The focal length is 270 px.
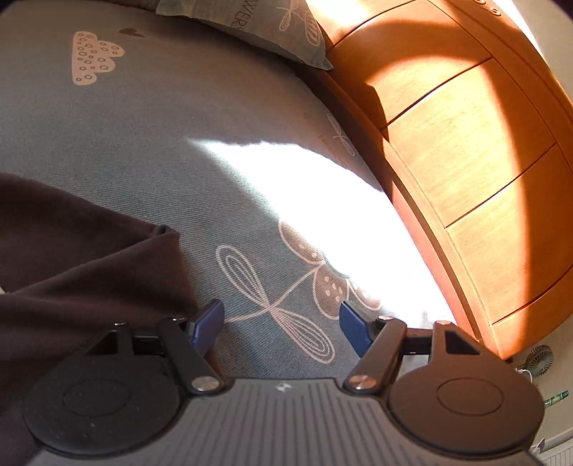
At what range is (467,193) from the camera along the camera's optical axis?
0.466 meters

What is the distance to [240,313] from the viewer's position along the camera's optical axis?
18.5cm

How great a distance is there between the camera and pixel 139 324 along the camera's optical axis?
12.2 centimetres

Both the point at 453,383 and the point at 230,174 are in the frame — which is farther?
the point at 230,174

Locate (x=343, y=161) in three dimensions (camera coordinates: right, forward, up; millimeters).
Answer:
(124, 528, 167)

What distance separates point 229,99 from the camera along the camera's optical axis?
336 millimetres

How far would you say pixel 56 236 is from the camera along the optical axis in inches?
4.28

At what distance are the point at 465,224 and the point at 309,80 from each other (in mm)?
507

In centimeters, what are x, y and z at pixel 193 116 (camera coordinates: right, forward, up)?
(-10.0, 26.1, 13.9)

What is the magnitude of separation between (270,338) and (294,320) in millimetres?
34

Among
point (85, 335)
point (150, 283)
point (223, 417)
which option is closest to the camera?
point (223, 417)

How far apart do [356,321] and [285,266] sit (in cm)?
13.0

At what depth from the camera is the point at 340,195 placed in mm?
418

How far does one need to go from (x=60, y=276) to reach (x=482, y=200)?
65.4 cm

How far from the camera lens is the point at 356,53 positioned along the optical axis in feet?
1.746

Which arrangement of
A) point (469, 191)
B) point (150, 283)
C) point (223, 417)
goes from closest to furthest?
point (223, 417), point (150, 283), point (469, 191)

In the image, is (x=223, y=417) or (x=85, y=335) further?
(x=85, y=335)

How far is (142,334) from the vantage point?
86 mm

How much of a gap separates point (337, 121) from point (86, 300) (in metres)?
0.612

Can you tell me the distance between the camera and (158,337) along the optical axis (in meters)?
0.086

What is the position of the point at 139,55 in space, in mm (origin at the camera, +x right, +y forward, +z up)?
(-187, 243, 241)

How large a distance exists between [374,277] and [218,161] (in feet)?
0.841

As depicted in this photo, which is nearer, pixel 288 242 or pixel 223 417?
pixel 223 417
